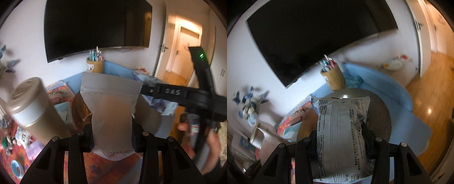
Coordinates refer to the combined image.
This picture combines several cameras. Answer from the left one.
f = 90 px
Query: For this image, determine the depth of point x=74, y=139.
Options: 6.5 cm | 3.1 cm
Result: 6.5 cm
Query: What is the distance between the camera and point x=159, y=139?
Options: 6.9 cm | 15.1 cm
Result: 6.9 cm
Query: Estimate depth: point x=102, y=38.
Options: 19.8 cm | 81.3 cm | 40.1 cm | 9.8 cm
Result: 40.1 cm
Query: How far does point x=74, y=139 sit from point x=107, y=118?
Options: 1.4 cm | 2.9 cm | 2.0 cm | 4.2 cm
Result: 4.2 cm
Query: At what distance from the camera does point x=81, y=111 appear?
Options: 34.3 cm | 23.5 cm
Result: 23.5 cm
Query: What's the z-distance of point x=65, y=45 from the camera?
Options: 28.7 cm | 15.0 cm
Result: 28.7 cm
